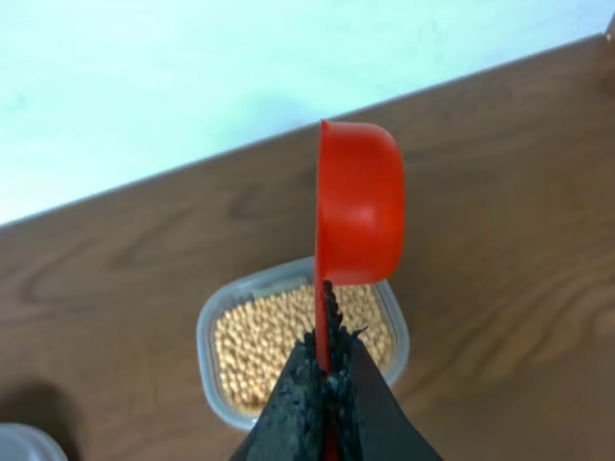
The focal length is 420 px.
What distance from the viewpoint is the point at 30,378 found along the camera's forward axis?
405mm

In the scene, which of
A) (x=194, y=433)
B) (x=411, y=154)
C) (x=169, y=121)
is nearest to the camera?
(x=194, y=433)

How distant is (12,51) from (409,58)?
40.5 cm

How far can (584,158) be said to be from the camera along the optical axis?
1.526 feet

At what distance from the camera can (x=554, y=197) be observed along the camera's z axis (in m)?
0.443

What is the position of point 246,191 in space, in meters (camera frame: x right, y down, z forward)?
(-0.071, -0.046, 0.493)

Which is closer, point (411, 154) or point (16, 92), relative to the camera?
point (16, 92)

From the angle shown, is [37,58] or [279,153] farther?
[279,153]

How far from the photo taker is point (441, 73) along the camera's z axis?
531mm

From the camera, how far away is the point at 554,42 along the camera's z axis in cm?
55.1

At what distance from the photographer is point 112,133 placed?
45.3 cm

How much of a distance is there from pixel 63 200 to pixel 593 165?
0.622 meters

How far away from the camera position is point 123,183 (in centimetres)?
51.5

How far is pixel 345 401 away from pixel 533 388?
35.1 centimetres

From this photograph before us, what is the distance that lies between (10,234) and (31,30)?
0.259 meters

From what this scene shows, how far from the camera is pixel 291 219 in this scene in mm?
466

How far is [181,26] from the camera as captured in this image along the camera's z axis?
1.262 feet

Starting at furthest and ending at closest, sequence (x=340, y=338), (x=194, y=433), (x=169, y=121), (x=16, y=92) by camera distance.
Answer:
1. (x=169, y=121)
2. (x=16, y=92)
3. (x=194, y=433)
4. (x=340, y=338)

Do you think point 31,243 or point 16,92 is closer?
point 16,92

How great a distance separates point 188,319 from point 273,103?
0.852 feet

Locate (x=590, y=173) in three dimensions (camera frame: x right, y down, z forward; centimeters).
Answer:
(31.6, -6.4, 45.3)

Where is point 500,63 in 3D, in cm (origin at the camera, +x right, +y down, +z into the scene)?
(26.1, -22.6, 55.0)

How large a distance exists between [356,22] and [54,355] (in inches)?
18.07
